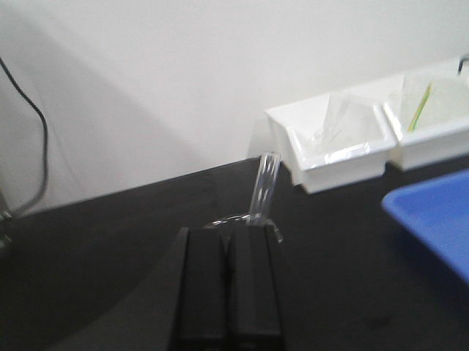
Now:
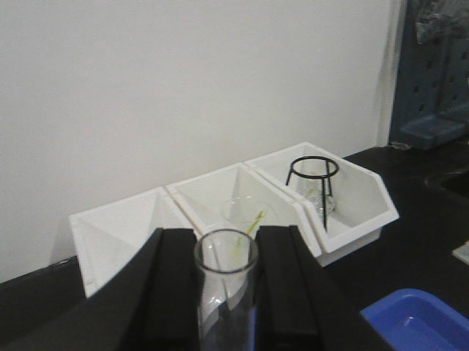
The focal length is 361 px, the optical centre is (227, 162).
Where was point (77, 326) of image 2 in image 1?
on the gripper
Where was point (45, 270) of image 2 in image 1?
[243, 160]
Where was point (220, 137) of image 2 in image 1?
[385, 58]
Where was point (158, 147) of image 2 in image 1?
[330, 65]
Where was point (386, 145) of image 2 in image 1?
out of view
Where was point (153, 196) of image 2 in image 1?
[326, 99]
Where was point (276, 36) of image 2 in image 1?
out of view
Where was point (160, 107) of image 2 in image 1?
[333, 30]
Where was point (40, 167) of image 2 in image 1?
[244, 77]
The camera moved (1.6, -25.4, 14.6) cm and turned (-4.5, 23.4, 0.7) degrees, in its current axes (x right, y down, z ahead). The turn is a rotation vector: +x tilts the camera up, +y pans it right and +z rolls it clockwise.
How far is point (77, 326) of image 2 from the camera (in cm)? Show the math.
In image 1: it moves with the camera, so can't triangulate
Depth ≈ 6.8 cm
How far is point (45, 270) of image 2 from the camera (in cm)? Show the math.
In image 1: (243, 160)
Lens distortion: small
Without the rotation = (243, 160) rotated by (4.5, -23.4, -0.7) degrees = (89, 131)
Shift in y = 131 - 270 = -139 px
Pixels from centre = 131 - 162 = -31 px
Depth = (focal length * move down - pixels from centre * move ahead) / shift = (361 * (-25.4) - (-31) * 14.6) / (-139) = (-9169.4 - (-452.6)) / (-139) = -8716.8 / (-139) = 62.7 cm
